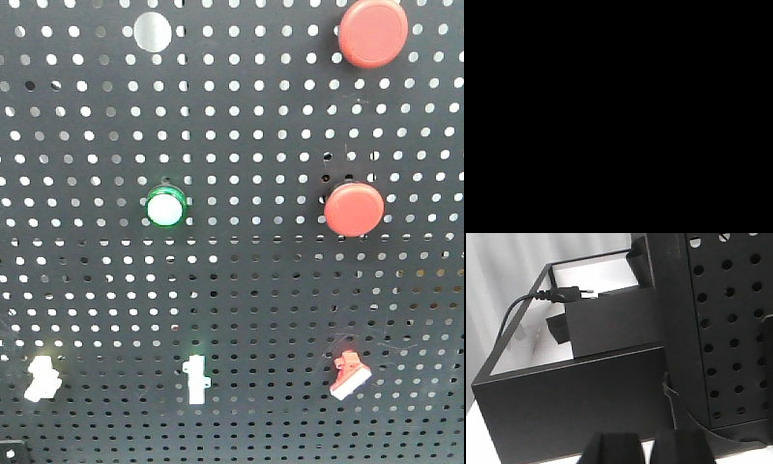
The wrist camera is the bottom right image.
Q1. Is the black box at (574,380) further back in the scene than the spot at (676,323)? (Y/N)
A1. Y.

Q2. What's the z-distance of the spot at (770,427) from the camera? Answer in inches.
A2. About 11.0in.

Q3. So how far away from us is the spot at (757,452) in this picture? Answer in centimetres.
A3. About 28.5cm.

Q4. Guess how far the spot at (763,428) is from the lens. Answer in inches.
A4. About 11.0in.

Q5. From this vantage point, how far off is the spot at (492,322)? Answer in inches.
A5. About 39.6in.

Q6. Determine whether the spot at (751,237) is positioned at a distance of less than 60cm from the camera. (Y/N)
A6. Y.

